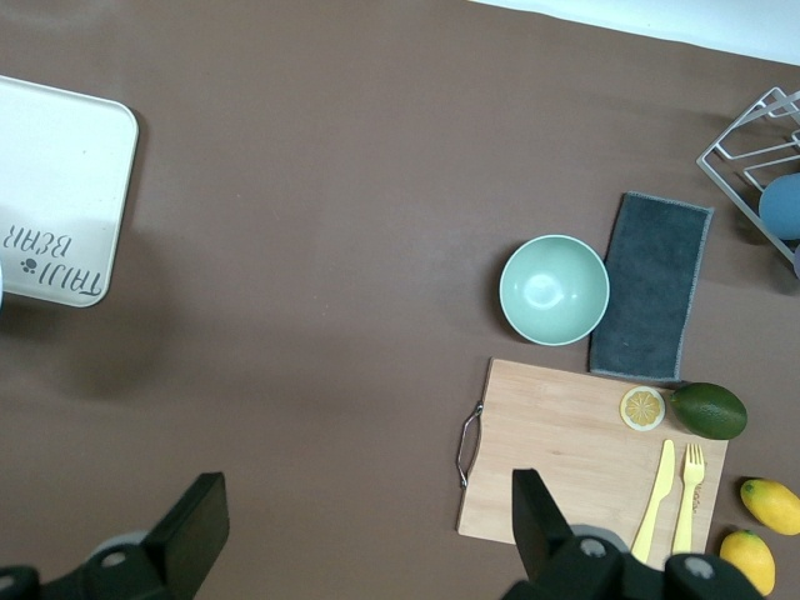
(1) Give me the width of the green bowl, please.
A) 13.1 centimeters
B) 28.6 centimeters
C) 62.4 centimeters
D) 6.0 centimeters
Solution: A
(2) What's the straight distance from the green bowl seen at [554, 281] over to the tray seen at [68, 143]?
A) 64.6 centimeters
B) 40.7 centimeters
Solution: A
